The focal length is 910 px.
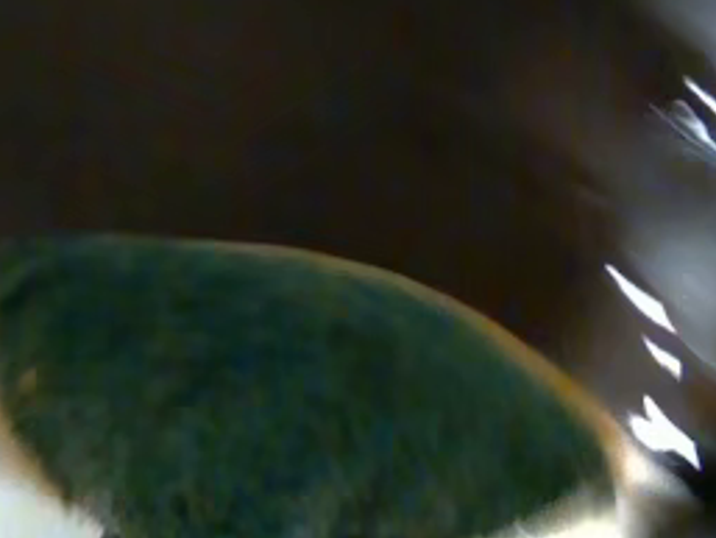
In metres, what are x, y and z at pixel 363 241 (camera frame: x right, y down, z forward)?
(0.000, -0.003, 0.104)

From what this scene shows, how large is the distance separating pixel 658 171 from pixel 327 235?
0.044m

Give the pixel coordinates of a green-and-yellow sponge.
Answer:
(271, 405)

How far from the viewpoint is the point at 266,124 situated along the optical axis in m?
0.097

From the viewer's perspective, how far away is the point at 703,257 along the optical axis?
0.123 metres

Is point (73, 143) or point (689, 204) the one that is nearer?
point (73, 143)

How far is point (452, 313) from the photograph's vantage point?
0.111 metres

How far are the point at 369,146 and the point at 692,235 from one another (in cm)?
4.6

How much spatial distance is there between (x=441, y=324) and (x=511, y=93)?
0.092 feet

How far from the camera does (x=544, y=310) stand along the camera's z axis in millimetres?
116

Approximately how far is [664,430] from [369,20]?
68 millimetres

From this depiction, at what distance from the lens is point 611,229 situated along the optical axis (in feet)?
0.383

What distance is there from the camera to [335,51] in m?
0.098

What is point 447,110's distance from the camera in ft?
0.343

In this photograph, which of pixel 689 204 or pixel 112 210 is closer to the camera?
pixel 112 210

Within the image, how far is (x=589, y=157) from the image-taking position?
0.113m

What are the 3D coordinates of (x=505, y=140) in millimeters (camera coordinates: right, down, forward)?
(17, -15, 108)
